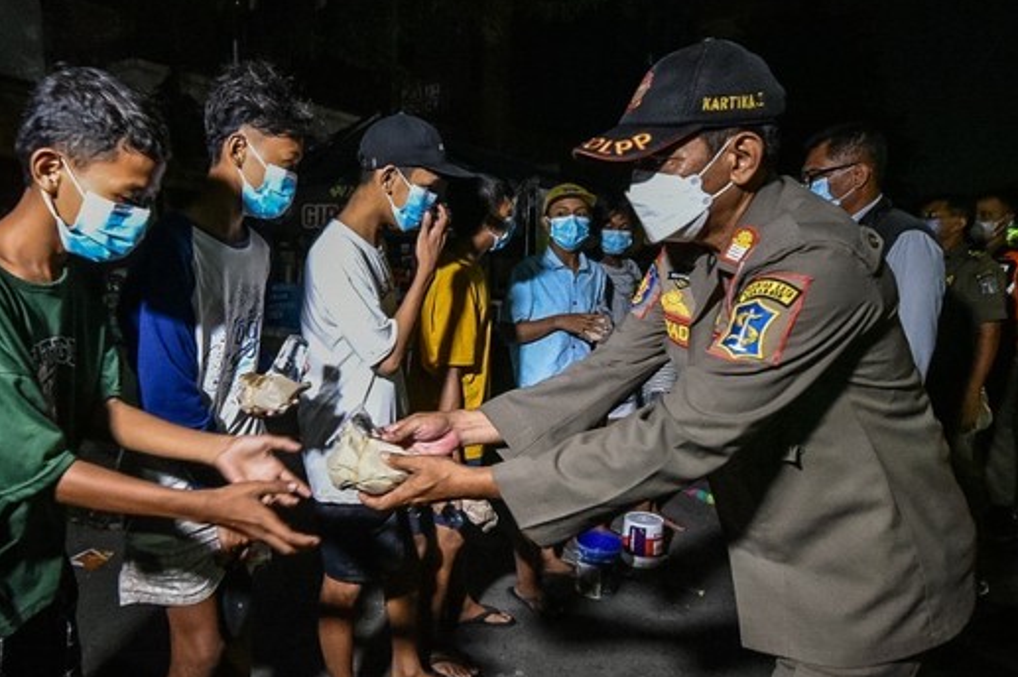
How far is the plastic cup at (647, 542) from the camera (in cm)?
424.2
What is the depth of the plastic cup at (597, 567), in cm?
419.9
